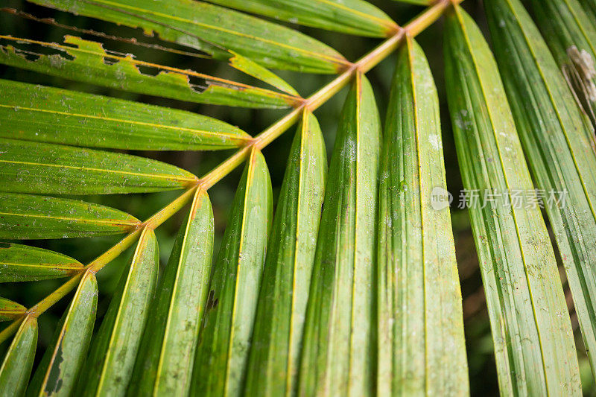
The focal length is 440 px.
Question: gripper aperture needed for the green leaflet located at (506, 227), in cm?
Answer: About 4.1 cm.

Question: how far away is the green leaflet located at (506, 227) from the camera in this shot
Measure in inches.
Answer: About 10.5 in.

